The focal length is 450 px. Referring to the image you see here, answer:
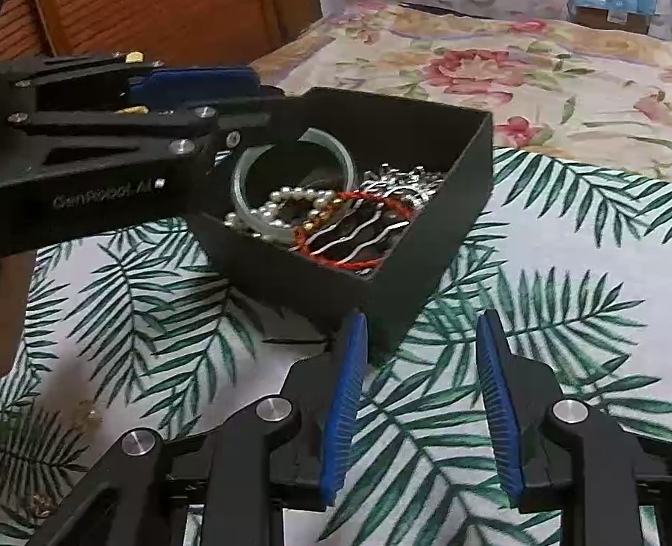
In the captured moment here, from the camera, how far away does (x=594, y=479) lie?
0.059m

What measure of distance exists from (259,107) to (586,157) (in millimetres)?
711

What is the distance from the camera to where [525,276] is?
218 millimetres

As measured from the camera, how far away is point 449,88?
36.99 inches

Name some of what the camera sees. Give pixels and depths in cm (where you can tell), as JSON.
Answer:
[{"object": "pearl bracelet", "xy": [284, 203]}, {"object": "palm-leaf cloth", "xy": [644, 304], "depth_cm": 18.6}, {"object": "black open box", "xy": [424, 261], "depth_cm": 20.3}, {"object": "red cord bracelet", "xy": [343, 256]}, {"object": "pale green bangle", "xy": [246, 168]}]

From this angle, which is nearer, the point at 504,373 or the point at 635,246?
the point at 504,373

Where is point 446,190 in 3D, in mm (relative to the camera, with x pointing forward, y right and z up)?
(196, 49, 37)

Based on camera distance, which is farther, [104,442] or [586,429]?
[104,442]

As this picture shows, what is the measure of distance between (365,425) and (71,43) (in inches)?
41.01

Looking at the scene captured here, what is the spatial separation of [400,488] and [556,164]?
22.1 cm

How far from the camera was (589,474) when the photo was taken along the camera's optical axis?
0.060m

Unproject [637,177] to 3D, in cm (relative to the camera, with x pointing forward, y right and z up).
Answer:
(23.8, 19.0, 5.7)

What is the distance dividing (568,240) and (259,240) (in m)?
0.162

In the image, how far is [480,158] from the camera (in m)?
0.222

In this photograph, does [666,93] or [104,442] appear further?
[666,93]

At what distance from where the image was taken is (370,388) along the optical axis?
201 millimetres

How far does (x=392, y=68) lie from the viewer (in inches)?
42.28

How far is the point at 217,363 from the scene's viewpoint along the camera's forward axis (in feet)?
0.756
